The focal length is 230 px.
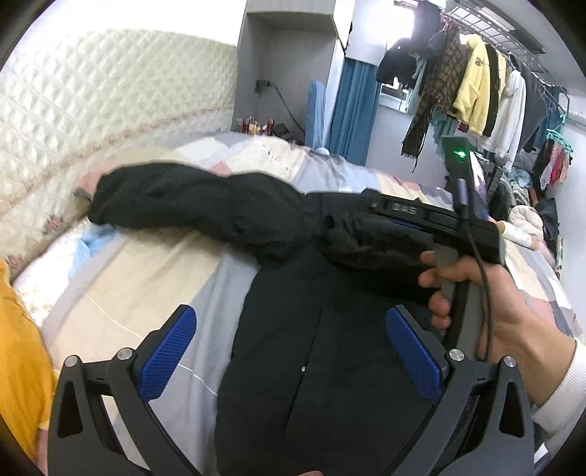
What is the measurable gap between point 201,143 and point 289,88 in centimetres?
92.1

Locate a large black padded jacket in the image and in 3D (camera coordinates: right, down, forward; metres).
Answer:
(322, 359), at (0.033, 0.121, 0.206)

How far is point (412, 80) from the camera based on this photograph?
1.182 metres

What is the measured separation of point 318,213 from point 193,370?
0.349 m

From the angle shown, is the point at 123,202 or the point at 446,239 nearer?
the point at 446,239

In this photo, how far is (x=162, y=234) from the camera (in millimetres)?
338

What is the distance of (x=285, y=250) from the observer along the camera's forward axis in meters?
0.333

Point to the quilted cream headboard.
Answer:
(92,121)

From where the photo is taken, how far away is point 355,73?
152.6 centimetres

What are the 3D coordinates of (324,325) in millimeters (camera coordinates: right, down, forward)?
(39, 96, 243)

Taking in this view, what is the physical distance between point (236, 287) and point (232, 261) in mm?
48

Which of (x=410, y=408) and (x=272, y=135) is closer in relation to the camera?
(x=410, y=408)

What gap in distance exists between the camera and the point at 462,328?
143 mm

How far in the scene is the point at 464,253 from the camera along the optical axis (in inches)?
5.93

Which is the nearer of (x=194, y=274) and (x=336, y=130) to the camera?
(x=194, y=274)

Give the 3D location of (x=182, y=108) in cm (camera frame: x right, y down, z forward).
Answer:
(-38.3, -46.9, 63.1)

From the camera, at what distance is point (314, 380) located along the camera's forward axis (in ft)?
0.608

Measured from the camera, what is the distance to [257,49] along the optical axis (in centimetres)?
93.8

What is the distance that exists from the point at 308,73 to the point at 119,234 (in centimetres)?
133.7
